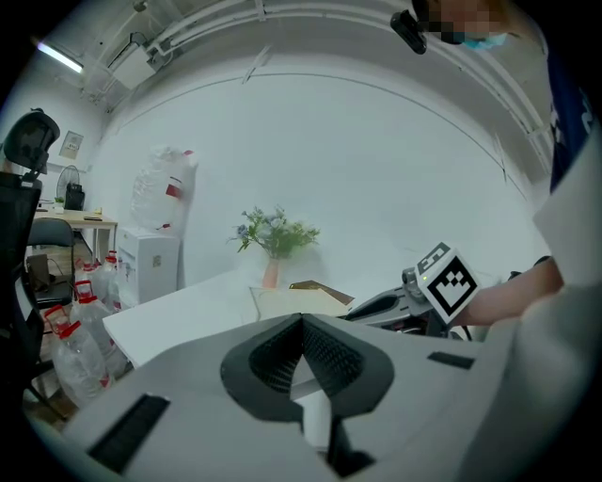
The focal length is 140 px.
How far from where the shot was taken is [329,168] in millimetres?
676

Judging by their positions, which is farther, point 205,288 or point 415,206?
point 415,206

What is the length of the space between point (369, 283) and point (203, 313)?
2.293ft

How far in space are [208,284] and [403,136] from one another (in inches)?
50.12

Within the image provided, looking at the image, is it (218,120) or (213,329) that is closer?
(213,329)

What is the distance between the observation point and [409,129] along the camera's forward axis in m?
0.631

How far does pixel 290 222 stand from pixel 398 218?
55.9cm

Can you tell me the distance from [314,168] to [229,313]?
0.716 metres

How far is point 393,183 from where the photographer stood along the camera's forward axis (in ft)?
2.132

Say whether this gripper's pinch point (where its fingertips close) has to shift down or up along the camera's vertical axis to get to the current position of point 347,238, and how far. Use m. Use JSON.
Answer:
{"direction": "up", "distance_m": 0.071}

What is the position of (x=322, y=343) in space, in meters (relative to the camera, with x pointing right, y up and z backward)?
(0.013, -0.063, -0.077)

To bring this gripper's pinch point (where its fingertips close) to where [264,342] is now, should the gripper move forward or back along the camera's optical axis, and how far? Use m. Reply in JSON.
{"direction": "back", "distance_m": 0.045}

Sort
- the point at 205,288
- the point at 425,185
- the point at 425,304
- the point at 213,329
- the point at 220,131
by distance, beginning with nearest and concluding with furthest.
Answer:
1. the point at 425,304
2. the point at 213,329
3. the point at 205,288
4. the point at 425,185
5. the point at 220,131

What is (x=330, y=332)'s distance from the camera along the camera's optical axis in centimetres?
7.5

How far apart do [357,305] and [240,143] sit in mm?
1087

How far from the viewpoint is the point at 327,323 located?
88 millimetres

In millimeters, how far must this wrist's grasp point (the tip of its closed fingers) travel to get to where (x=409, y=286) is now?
169

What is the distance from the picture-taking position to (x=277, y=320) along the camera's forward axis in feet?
0.312

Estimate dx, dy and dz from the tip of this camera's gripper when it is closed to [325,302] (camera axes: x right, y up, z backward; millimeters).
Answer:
(61, -116, -267)

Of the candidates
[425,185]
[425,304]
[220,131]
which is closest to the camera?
[425,304]

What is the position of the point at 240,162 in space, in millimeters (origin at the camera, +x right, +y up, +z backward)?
(-349, 459, -715)

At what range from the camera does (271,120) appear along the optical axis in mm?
700

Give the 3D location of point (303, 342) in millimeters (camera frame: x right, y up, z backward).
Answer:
(2, -77, -96)

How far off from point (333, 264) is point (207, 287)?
1.797 feet

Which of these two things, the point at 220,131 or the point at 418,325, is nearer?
the point at 418,325

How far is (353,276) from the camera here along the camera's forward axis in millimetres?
672

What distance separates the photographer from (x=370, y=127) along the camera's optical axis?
2.144 feet
